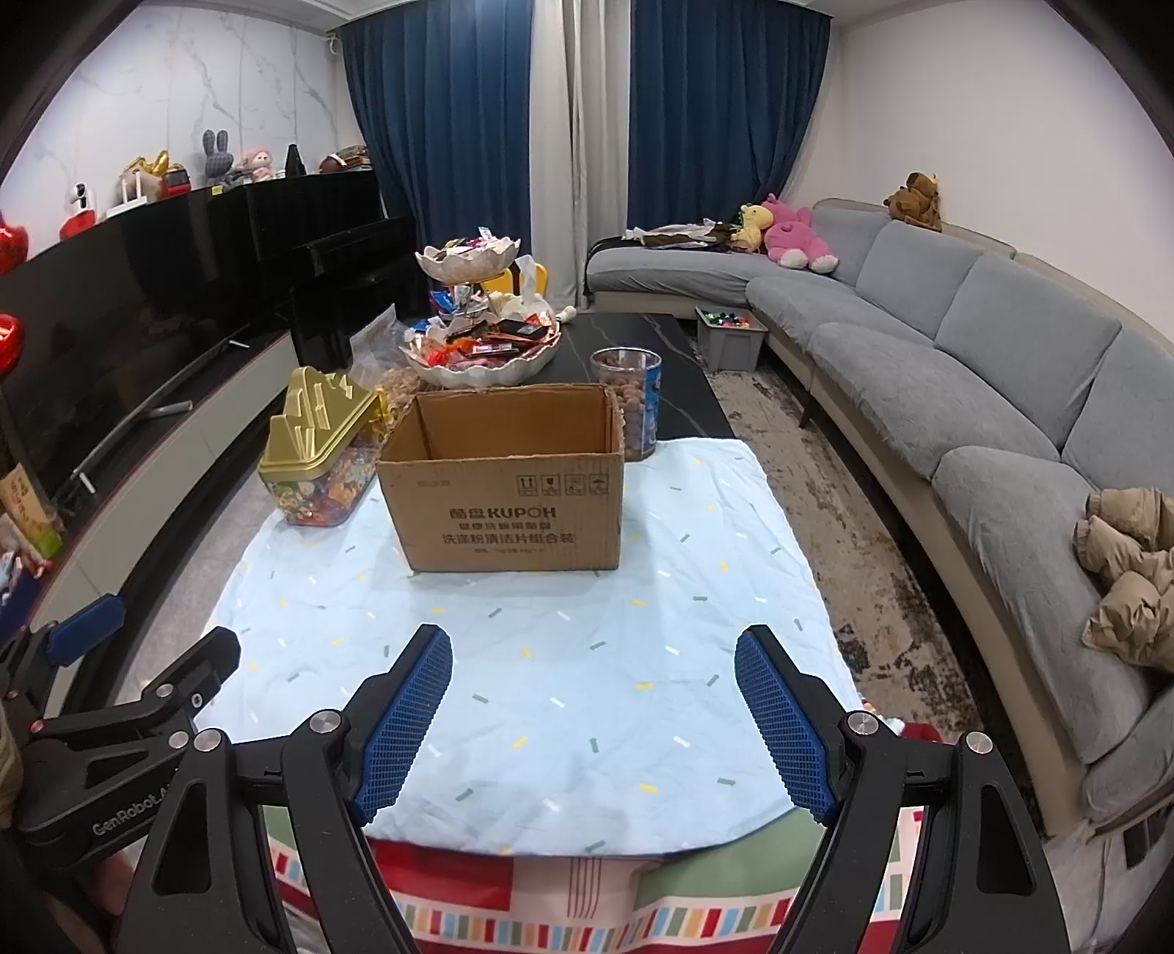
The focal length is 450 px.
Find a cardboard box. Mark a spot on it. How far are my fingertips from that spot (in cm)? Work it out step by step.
Where the fingertips would meet: at (597, 629), depth ≈ 12.9 cm
Cardboard box: at (507, 478), depth ≈ 40.1 cm
Forward = object depth - fingertip depth = 40.1 - 12.9 = 27.2 cm
Right of the fingertips ≈ -7.9 cm
Down from the fingertips ≈ -6.0 cm
Distance = sqrt(forward^2 + right^2 + down^2) = sqrt(27.2^2 + (-7.9)^2 + (-6.0)^2) = 29.0 cm
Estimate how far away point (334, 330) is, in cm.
186.3
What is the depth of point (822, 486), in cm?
125.0
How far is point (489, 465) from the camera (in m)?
0.39
